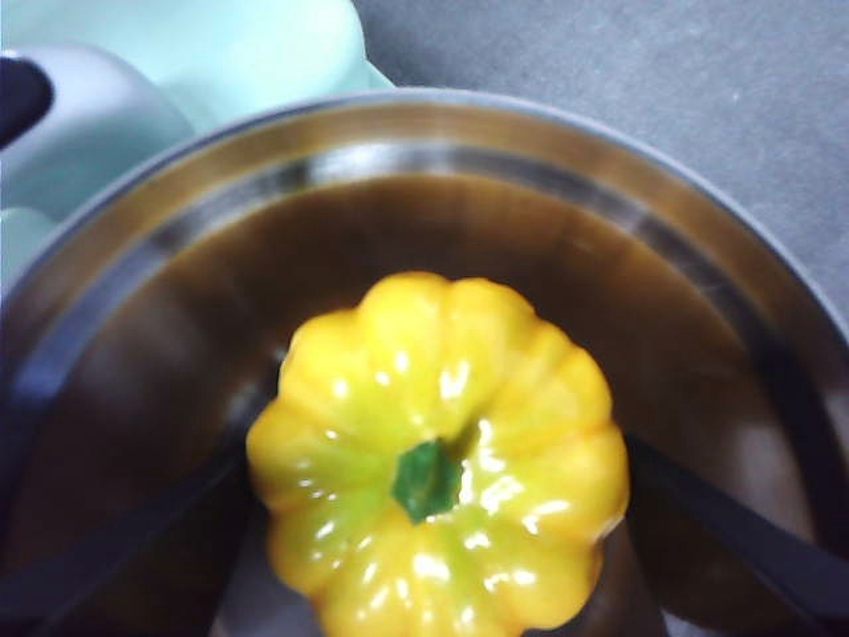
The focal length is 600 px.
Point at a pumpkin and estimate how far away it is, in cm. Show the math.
Position in the image: (437, 450)
Edges: (248, 454), (625, 454)
Size in pixels = 625 - 248 = 377 px
Actual size ≈ 6.5 cm
Distance = focal length * actual size / size in pixels = 600 * 6.5 / 377 = 10.3 cm
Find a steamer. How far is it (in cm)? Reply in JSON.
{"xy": [158, 320], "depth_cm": 11.2}
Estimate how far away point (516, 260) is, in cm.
12.5
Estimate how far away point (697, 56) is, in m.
0.27
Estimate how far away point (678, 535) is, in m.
0.09
